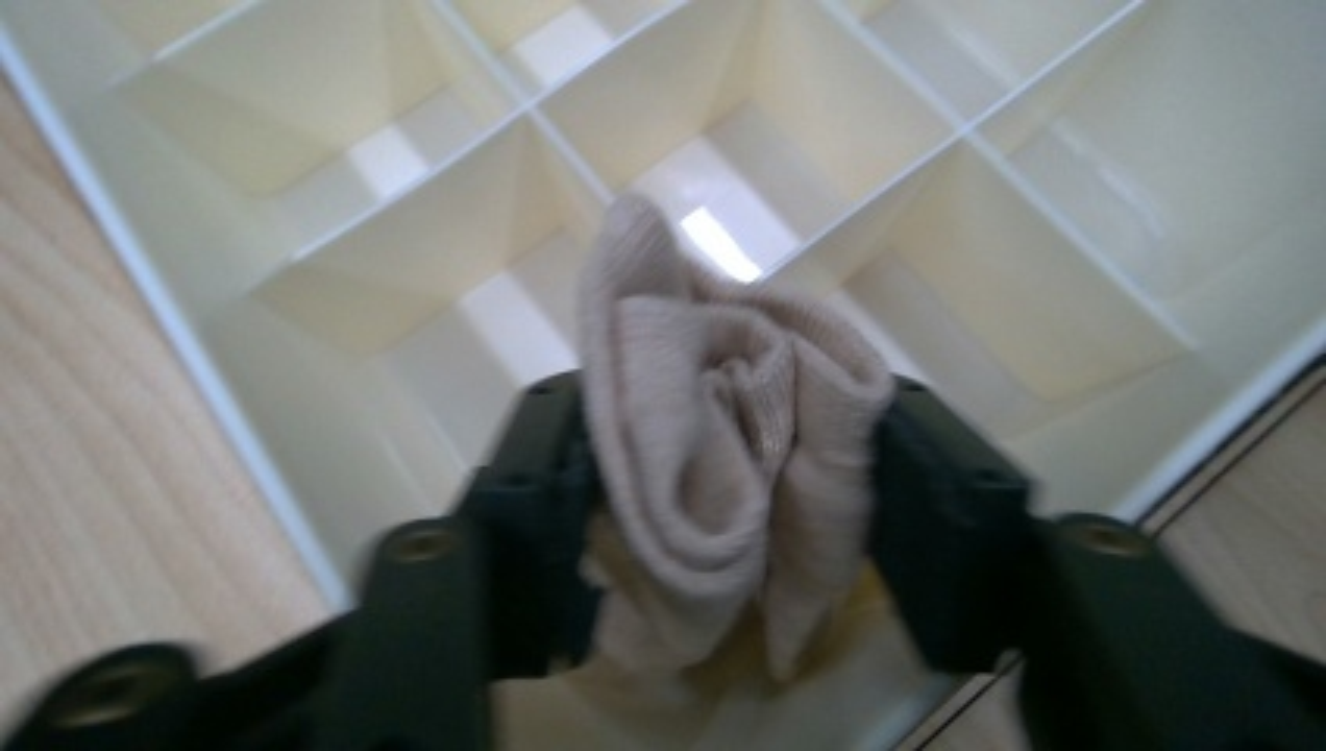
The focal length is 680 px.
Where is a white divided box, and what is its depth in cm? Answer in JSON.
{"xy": [1118, 226], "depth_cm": 17.5}
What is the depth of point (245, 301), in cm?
12.6
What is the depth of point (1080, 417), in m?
0.143
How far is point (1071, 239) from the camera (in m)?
0.128
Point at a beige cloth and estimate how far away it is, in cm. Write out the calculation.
Pixel: (739, 386)
Endpoints: (591, 431), (866, 446)
Size in the image = sqrt((866 - 591)^2 + (446 - 431)^2) = 275 px
True size: about 3.6 cm
Depth = focal length * true size / size in the image = 680 * 3.6 / 275 = 8.9 cm
